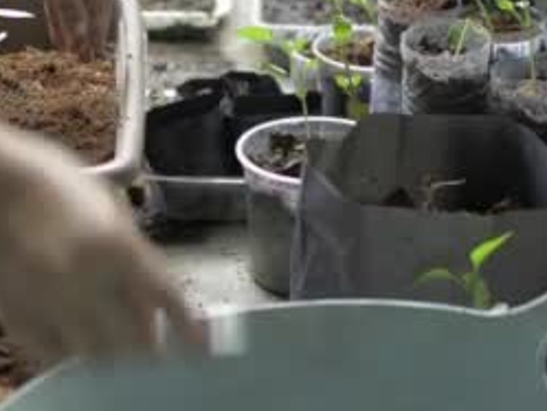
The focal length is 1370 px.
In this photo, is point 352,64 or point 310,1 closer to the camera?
point 352,64

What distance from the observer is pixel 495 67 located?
59.3 inches

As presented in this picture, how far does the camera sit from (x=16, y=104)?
1.40 meters

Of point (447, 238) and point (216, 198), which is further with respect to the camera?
point (216, 198)

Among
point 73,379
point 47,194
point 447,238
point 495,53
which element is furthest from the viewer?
point 495,53

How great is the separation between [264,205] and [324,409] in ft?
1.67

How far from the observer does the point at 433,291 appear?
123 centimetres

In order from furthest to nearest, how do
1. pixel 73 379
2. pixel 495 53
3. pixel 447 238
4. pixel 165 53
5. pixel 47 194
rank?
pixel 165 53
pixel 495 53
pixel 447 238
pixel 73 379
pixel 47 194

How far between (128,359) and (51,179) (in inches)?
4.0

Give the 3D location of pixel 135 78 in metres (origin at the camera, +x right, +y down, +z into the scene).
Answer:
(-0.14, -0.13, 1.41)

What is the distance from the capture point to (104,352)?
0.70 metres

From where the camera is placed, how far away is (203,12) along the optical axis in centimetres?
219

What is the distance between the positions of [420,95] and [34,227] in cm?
83

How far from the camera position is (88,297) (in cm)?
68

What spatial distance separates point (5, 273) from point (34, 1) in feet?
3.08

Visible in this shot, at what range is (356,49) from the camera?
69.2 inches

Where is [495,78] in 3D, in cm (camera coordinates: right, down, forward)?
(24, -14, 150)

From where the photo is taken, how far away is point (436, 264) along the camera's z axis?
1204mm

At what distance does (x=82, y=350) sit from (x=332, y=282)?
0.57 m

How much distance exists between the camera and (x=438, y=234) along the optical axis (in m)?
1.19

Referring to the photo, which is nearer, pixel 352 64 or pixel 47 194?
pixel 47 194

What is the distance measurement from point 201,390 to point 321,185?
0.29m

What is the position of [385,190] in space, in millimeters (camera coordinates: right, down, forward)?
(112, -15, 1360)
